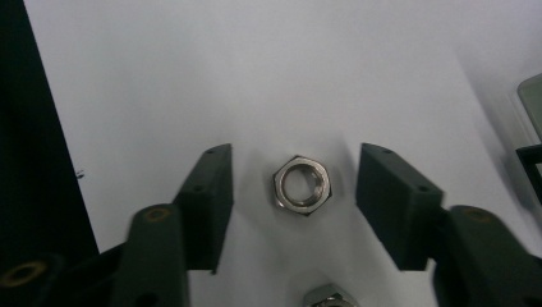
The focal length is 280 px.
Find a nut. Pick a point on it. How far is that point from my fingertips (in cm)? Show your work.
Where the fingertips would meet: pixel (292, 169), depth ~ 11.2 cm
Nut: pixel (303, 207), depth ~ 10.1 cm
Ahead = object depth - fingertip depth = 10.1 - 11.2 = -1.1 cm
Right of the fingertips ~ 0.3 cm
Down from the fingertips ~ 1.3 cm
Straight-line distance = sqrt(ahead**2 + right**2 + down**2) = sqrt((-1.1)**2 + 0.3**2 + 1.3**2) = 1.7 cm
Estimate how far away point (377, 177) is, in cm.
8.0
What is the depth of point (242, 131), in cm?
11.6
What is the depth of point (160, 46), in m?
0.120
